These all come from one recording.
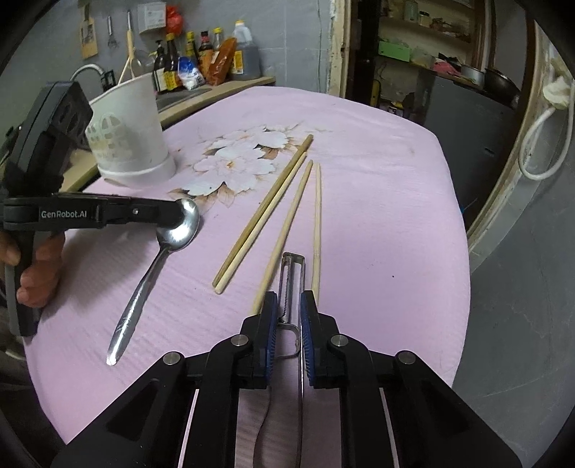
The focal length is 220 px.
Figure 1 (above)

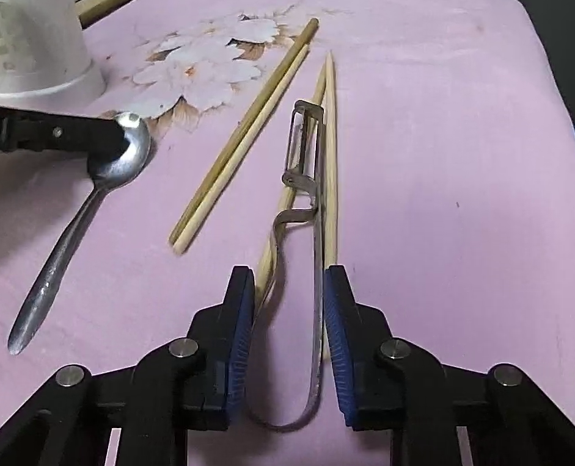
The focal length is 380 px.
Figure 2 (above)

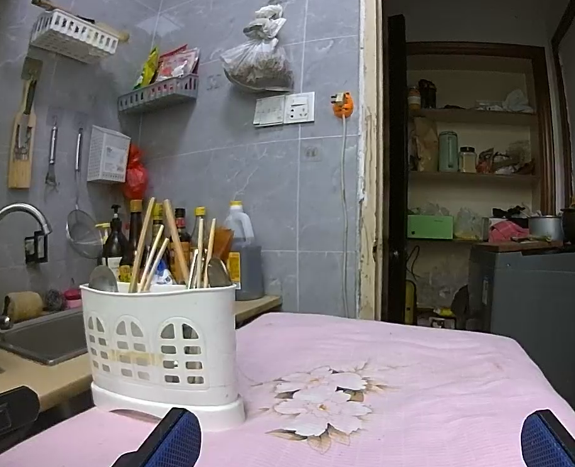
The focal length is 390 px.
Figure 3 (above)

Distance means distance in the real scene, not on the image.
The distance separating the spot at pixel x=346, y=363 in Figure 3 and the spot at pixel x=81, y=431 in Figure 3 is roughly 32.9 cm.
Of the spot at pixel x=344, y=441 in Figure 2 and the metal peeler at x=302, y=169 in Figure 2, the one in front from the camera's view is the spot at pixel x=344, y=441 in Figure 2.
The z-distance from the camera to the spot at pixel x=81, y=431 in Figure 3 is 29.0 cm.
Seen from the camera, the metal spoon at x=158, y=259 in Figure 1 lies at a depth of 15.0 cm.
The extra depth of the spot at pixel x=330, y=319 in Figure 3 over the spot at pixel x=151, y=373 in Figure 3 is 37.1 cm.
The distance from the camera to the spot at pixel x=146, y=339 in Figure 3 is 32.4 cm.
